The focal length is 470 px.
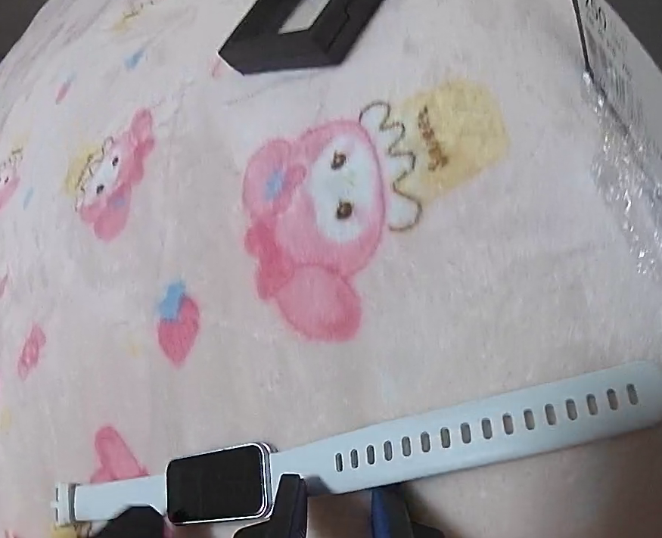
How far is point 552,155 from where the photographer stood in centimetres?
12.2

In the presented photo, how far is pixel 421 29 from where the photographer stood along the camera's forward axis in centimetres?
16.8

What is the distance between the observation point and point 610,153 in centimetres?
11.7

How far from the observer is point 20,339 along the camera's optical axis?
24.1 centimetres

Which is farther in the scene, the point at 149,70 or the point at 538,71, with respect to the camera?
the point at 149,70

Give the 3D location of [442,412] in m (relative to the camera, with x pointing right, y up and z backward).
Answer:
(0.028, -0.034, -0.108)

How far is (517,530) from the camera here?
0.295 ft

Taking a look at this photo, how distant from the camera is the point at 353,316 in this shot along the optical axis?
0.133 m

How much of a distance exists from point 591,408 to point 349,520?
0.229 ft

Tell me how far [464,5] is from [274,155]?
0.100 m

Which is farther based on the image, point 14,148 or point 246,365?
point 14,148

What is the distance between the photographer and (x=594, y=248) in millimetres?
107

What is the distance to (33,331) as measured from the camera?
235 mm

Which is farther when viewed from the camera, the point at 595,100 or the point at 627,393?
the point at 595,100

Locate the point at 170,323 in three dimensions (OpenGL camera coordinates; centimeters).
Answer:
(-6.3, -2.0, -17.6)

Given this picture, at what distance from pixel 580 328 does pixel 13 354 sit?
0.295m

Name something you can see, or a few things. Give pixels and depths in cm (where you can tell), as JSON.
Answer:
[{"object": "flat black square box", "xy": [314, 17]}, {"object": "pale blue smartwatch", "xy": [223, 489], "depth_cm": 12.6}, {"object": "pink blanket", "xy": [163, 213], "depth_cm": 20.8}]

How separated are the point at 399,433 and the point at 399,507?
20 millimetres
